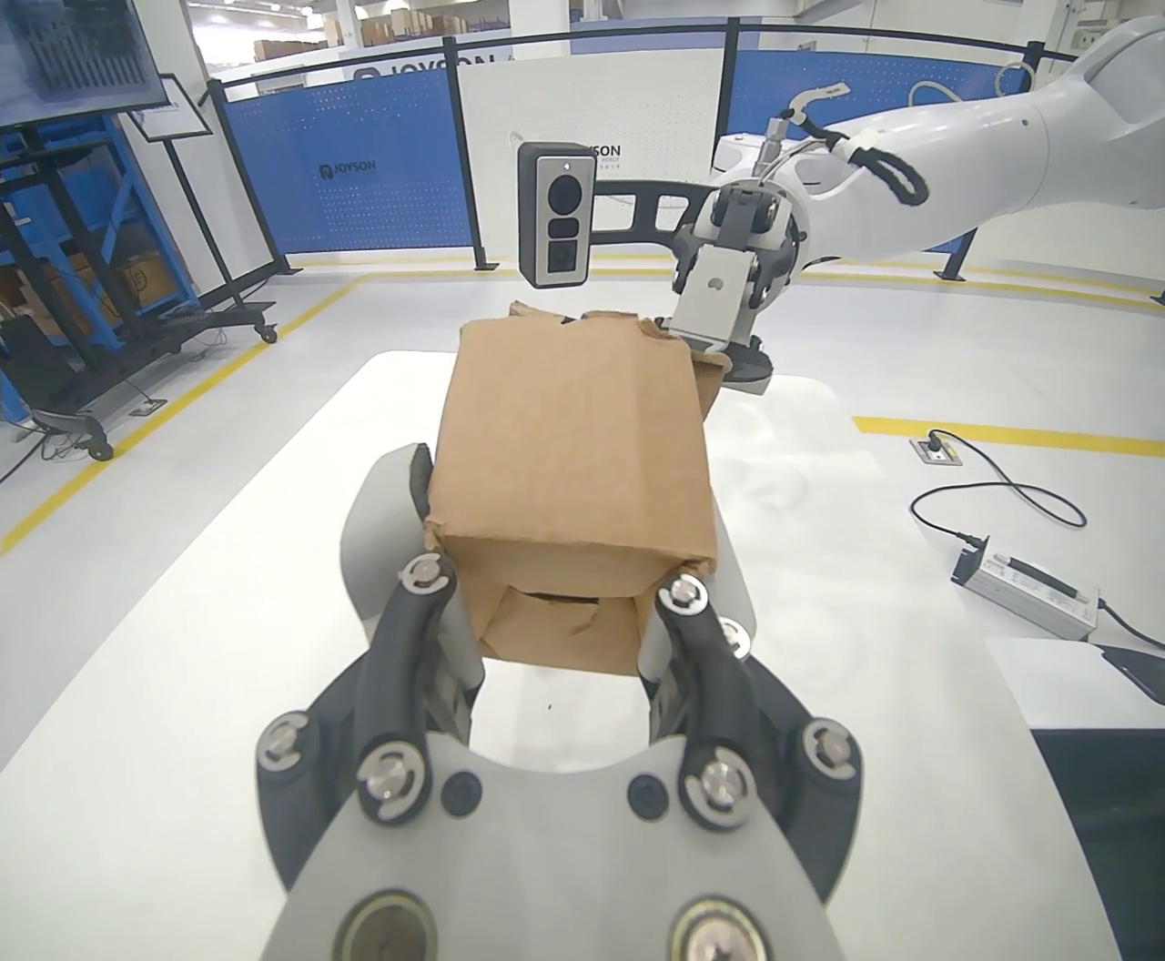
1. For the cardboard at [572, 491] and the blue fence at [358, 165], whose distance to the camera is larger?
My answer is the blue fence.
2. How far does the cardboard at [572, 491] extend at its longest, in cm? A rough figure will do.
Somewhere around 11 centimetres.
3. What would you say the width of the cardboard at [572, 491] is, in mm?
I'd put it at 67 millimetres.
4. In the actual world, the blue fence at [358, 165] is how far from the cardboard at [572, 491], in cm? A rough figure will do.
Somewhere around 337 centimetres.
